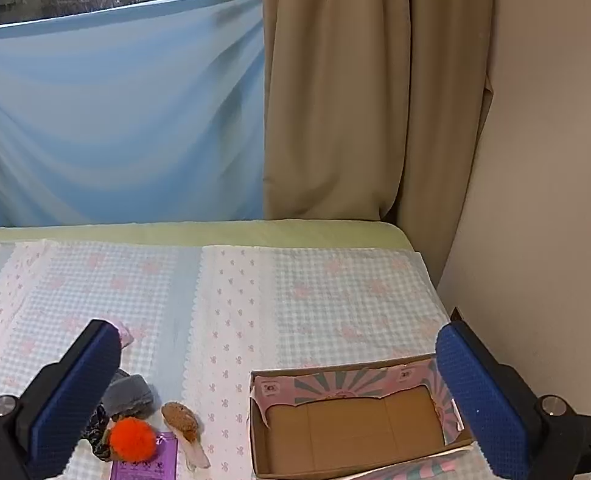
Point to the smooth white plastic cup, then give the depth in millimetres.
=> The camera can't see the smooth white plastic cup from here.
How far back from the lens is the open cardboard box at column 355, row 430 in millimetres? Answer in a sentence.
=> Seen from the camera, the open cardboard box at column 355, row 430 lies at a depth of 551 mm.
